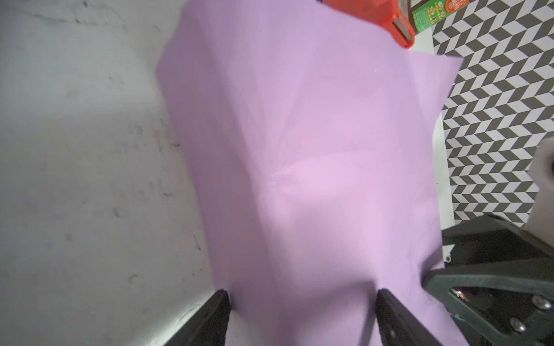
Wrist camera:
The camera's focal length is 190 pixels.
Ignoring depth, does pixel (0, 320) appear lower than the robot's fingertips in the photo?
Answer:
Yes.
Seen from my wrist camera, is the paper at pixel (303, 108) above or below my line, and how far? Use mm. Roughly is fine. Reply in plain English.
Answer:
Around 80 millimeters up, I think.
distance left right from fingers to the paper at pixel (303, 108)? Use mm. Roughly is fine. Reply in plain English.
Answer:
4 millimeters to the right, more or less.
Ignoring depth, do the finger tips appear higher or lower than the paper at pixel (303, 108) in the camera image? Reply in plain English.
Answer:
The finger tips are lower in the camera image.
